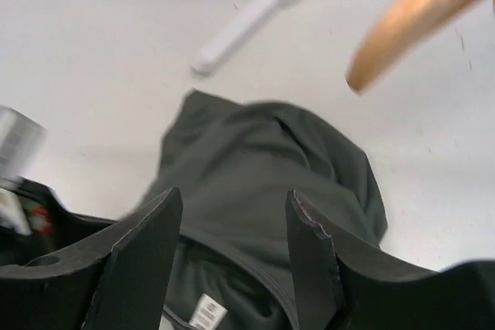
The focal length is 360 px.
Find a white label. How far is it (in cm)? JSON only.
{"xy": [209, 314], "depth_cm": 33.5}
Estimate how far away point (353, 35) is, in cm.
48.3
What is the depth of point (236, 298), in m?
0.34
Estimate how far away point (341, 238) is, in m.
0.10
